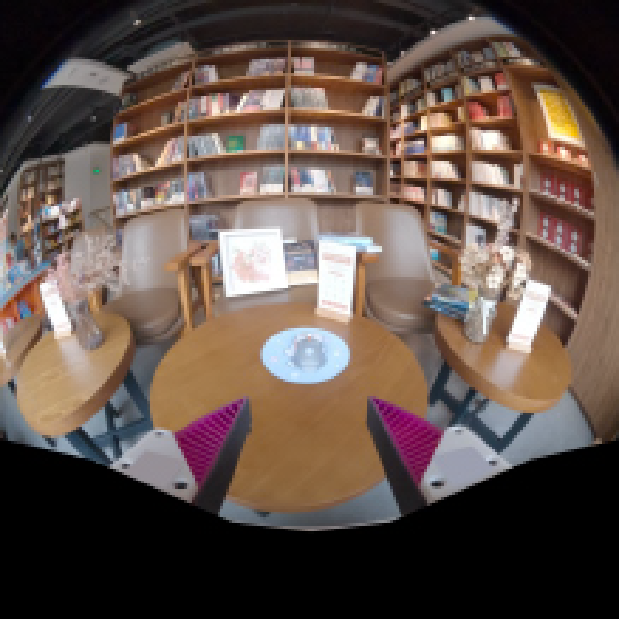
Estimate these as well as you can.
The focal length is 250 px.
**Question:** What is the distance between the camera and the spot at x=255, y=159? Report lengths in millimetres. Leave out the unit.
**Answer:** 1910

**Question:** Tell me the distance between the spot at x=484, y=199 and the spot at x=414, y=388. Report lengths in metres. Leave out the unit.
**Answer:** 2.359

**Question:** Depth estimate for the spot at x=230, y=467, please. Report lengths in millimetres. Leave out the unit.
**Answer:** 99

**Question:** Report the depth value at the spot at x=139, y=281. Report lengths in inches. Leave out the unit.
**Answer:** 43.6

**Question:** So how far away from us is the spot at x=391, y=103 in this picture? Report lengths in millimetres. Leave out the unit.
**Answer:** 2936

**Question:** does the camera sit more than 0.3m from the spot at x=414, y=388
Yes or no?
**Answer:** Yes

